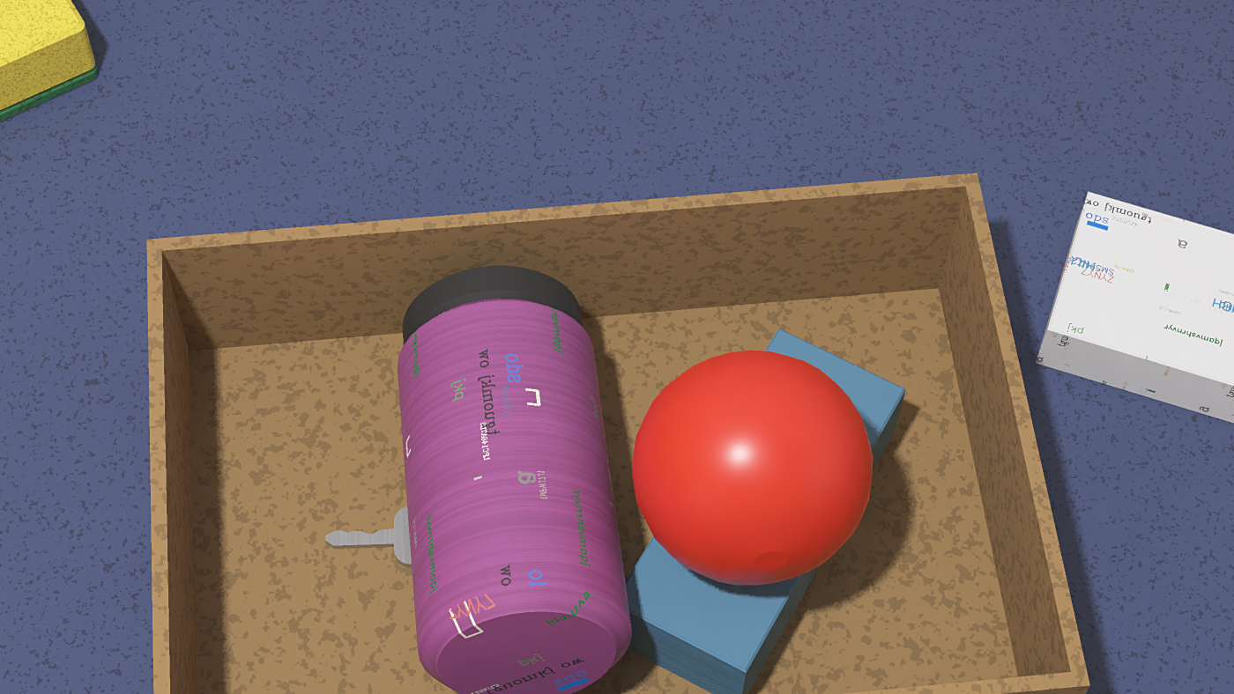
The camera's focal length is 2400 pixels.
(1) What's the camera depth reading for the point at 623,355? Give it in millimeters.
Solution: 916 millimeters
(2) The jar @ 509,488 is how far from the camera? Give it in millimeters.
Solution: 795 millimeters
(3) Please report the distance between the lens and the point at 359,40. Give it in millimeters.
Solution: 991 millimeters
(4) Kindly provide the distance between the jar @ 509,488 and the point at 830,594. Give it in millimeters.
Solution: 142 millimeters
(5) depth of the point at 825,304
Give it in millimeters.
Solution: 929 millimeters
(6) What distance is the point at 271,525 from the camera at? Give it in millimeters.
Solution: 877 millimeters
